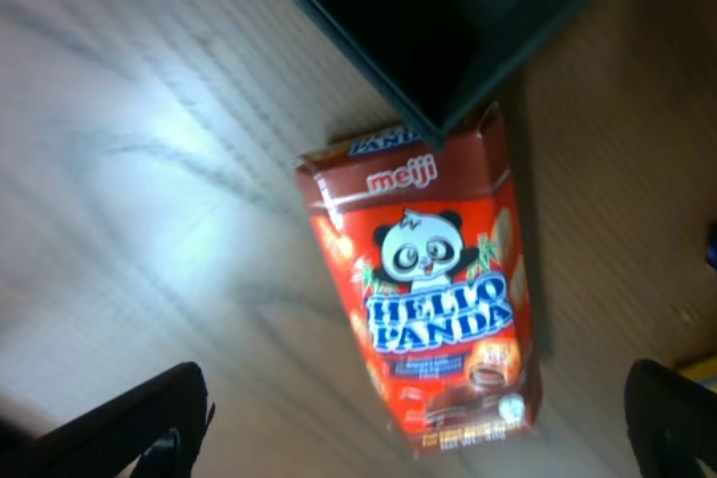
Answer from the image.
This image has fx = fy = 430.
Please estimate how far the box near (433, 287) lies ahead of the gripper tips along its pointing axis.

0.067 m along the approach axis.

